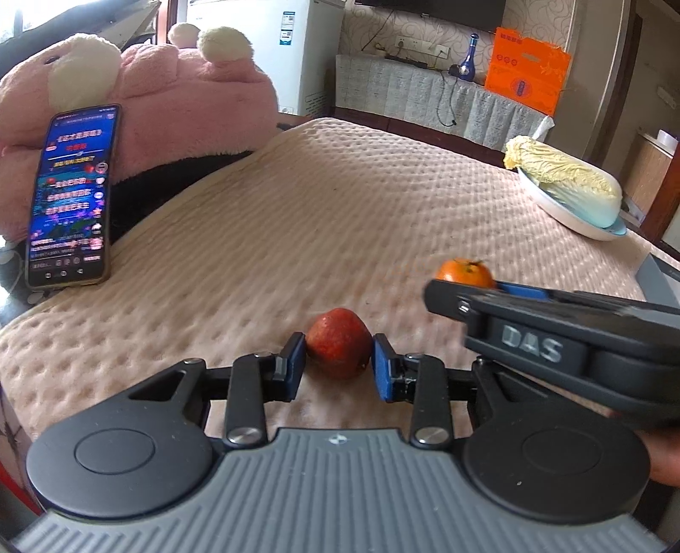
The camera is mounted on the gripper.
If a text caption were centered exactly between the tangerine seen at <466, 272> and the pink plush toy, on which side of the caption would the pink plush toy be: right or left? left
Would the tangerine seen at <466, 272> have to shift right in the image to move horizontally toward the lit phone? no
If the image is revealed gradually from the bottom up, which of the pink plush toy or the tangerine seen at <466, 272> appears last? the pink plush toy
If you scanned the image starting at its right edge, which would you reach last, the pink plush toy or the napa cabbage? the pink plush toy
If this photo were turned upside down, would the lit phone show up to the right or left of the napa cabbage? right
